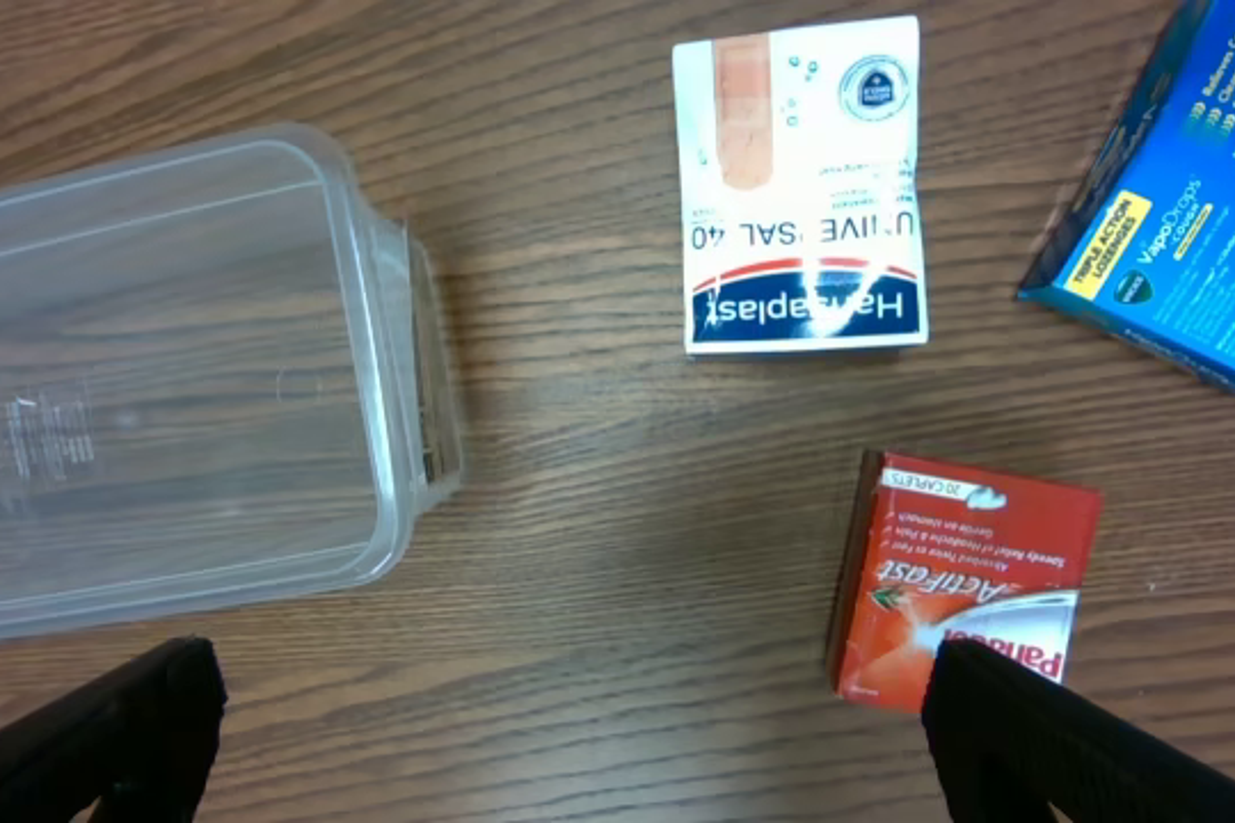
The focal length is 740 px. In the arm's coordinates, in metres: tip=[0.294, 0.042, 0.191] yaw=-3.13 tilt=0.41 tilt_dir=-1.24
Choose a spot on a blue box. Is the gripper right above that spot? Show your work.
Blue box: pixel (1167, 264)
Going straight down, the gripper lands at: (633, 475)
Offset right in the picture ≈ 0.171 m
Offset up in the picture ≈ 0.077 m
Picture right, in the arm's axes = (cos(yaw), sin(yaw)) = (cos(-3.13), sin(-3.13)) = (-1.000, -0.012)
Picture up, in the arm's axes = (-sin(yaw), cos(yaw)) = (0.012, -1.000)
Move = offset right · picture right + offset up · picture up = 0.171 · (-1.000, -0.012) + 0.077 · (0.012, -1.000) = (-0.170, -0.079) m
Target = tip + move = (0.294, 0.042) + (-0.170, -0.079) = (0.124, -0.037) m
Distance to move = √((-0.170)² + (-0.079)²) = 0.187 m
Lined up (within 0.02 m)? 0.187 ≥ 0.02, so no
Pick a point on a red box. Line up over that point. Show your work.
Red box: pixel (968, 549)
Going straight down, the gripper lands at: (633, 475)
Offset right in the picture ≈ 0.113 m
Offset up in the picture ≈ -0.017 m
Picture right, in the arm's axes = (cos(yaw), sin(yaw)) = (cos(-3.13), sin(-3.13)) = (-1.000, -0.012)
Picture up, in the arm's axes = (-sin(yaw), cos(yaw)) = (0.012, -1.000)
Move = offset right · picture right + offset up · picture up = 0.113 · (-1.000, -0.012) + (-0.017) · (0.012, -1.000) = (-0.113, 0.016) m
Target = tip + move = (0.294, 0.042) + (-0.113, 0.016) = (0.181, 0.058) m
Distance to move = √((-0.113)² + 0.016²) = 0.114 m
Lined up to begin with (within 0.02 m)? 0.114 ≥ 0.02, so no
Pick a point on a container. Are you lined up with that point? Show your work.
Container: pixel (149, 316)
Going straight down, the gripper lands at: (633, 475)
Offset right in the picture ≈ -0.214 m
Offset up in the picture ≈ 0.064 m
Picture right, in the arm's axes = (cos(yaw), sin(yaw)) = (cos(-3.13), sin(-3.13)) = (-1.000, -0.012)
Picture up, in the arm's axes = (-sin(yaw), cos(yaw)) = (0.012, -1.000)
Move = offset right · picture right + offset up · picture up = -0.214 · (-1.000, -0.012) + 0.064 · (0.012, -1.000) = (0.215, -0.061) m
Target = tip + move = (0.294, 0.042) + (0.215, -0.061) = (0.509, -0.019) m
Distance to move = √(0.215² + (-0.061)²) = 0.223 m
Lined up (within 0.02 m)? 0.223 ≥ 0.02, so no
